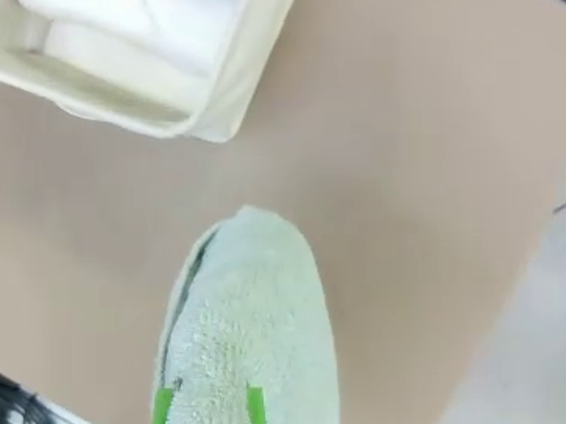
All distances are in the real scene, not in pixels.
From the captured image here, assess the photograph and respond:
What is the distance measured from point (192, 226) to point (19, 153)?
0.645 ft

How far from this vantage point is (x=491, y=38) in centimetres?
47.9

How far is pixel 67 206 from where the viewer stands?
20.99 inches

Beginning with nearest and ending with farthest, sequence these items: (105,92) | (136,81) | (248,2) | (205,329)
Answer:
1. (205,329)
2. (248,2)
3. (105,92)
4. (136,81)

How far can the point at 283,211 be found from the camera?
515mm

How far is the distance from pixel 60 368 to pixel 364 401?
1.056 feet

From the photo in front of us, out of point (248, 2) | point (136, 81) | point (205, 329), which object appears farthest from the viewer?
point (136, 81)

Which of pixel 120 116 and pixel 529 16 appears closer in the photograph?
pixel 120 116

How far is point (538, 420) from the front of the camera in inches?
57.12

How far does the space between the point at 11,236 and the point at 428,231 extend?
1.361ft

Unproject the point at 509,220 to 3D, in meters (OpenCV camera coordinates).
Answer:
(0.209, 0.004, 0.498)

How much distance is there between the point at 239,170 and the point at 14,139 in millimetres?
234

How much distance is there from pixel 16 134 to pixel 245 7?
306 millimetres

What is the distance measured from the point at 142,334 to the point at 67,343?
3.46 inches

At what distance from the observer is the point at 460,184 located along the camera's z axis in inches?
19.59

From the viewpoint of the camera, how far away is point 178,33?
42.6 centimetres

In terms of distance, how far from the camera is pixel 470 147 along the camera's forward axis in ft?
1.62

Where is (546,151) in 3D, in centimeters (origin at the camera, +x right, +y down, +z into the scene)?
(24.4, -5.9, 48.7)

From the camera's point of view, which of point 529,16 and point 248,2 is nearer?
point 248,2

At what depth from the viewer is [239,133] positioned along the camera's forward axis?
51.0 cm

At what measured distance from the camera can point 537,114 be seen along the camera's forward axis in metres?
0.48

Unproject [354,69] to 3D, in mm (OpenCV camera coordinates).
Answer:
(66, -127, 494)

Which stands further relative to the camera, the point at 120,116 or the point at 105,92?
the point at 105,92
